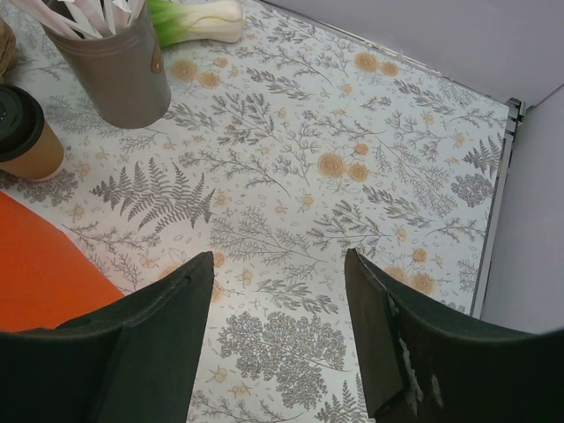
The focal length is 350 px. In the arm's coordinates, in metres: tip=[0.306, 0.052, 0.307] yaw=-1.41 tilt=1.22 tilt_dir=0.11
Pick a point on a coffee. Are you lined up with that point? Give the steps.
Coffee: pixel (32, 153)
Spot straight below the gripper: (251, 312)
Gap right in the image ≈ -0.247 m
Gap up in the image ≈ 0.158 m
Image right, in the arm's axes = (cos(yaw), sin(yaw)) = (cos(-1.41), sin(-1.41)) = (0.160, -0.987)
Image up, in the arm's axes = (-sin(yaw), cos(yaw)) = (0.987, 0.160)
Move = gap right × image right + gap up × image up = -0.247 × (0.160, -0.987) + 0.158 × (0.987, 0.160) = (0.116, 0.269) m
Target = tip + move = (0.306, 0.052) + (0.116, 0.269) = (0.422, 0.321) m
Length of the move = √(0.116² + 0.269²) = 0.293 m
Lined up (within 0.02 m)? 0.293 ≥ 0.02, so no
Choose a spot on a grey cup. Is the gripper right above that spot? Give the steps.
Grey cup: pixel (118, 70)
Spot straight below the gripper: (251, 312)
Gap right in the image ≈ -0.158 m
Gap up in the image ≈ 0.245 m
Image right, in the arm's axes = (cos(yaw), sin(yaw)) = (cos(-1.41), sin(-1.41)) = (0.160, -0.987)
Image up, in the arm's axes = (-sin(yaw), cos(yaw)) = (0.987, 0.160)
Move = gap right × image right + gap up × image up = -0.158 × (0.160, -0.987) + 0.245 × (0.987, 0.160) = (0.217, 0.195) m
Target = tip + move = (0.306, 0.052) + (0.217, 0.195) = (0.523, 0.247) m
Length of the move = √(0.217² + 0.195²) = 0.292 m
Lined up (within 0.02 m)? 0.292 ≥ 0.02, so no
